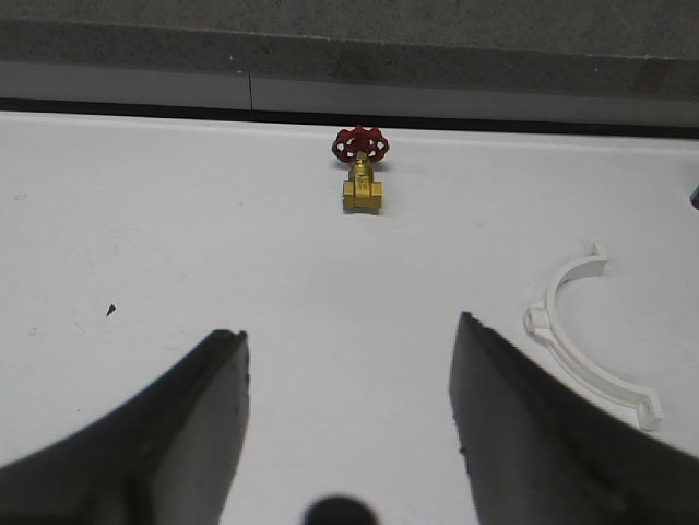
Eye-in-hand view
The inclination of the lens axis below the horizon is 52°.
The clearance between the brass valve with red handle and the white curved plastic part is 14.8 cm.
